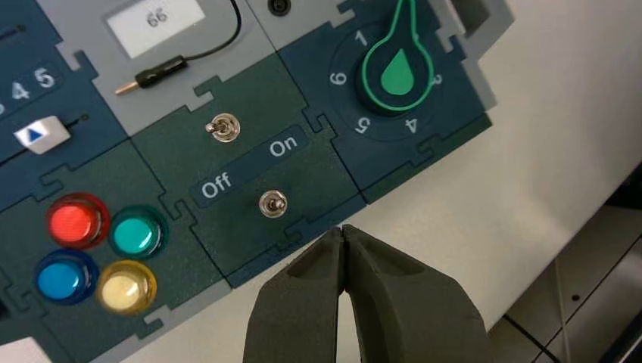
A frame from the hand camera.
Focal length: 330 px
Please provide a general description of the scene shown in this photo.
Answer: A panel made of interlocking blue, green and grey sections rests on a pale surface, carrying coloured round buttons, toggle switches, a sliding control, a green dial and a black cable with a metal-tipped plug. Two dark gripper fingers extend into view from the bottom edge. A darker area with pale panels is visible at the lower right.
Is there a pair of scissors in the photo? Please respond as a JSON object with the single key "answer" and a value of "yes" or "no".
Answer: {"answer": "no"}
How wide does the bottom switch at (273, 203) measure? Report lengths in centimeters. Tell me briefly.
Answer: About 1.7 cm.
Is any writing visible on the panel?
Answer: Yes, it is.
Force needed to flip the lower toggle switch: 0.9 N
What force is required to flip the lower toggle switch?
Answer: 0.9 N
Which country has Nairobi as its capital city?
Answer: Kenya
